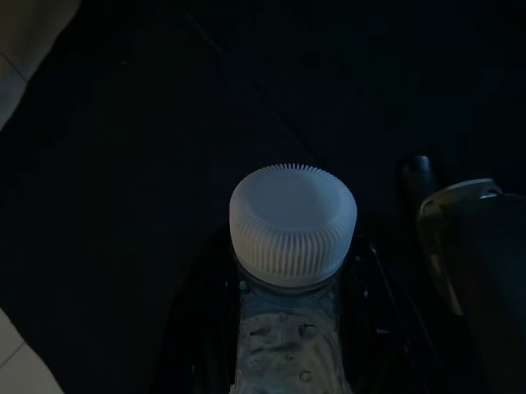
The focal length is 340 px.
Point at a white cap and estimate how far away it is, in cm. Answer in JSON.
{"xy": [292, 211], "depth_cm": 7.0}
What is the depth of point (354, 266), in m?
0.073
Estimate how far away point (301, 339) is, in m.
0.077
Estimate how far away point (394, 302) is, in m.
0.068
